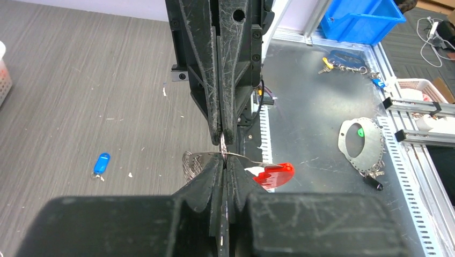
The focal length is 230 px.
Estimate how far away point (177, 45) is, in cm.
19.1
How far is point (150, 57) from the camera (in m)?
0.67
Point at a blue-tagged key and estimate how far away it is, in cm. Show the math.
Location: (104, 157)
Edge pixels: (96, 174), (107, 153)
Size in the image = sqrt((107 - 96)^2 + (174 - 153)^2) = 24 px
Physical size ≈ 5.0 cm
Distance from the camera = focal length * physical size / size in the image = 230 * 5.0 / 24 = 47.9 cm
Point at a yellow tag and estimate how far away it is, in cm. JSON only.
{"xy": [329, 64], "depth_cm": 75.1}
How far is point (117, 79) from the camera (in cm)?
61.3
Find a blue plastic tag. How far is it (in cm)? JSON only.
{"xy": [380, 84], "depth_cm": 74.0}
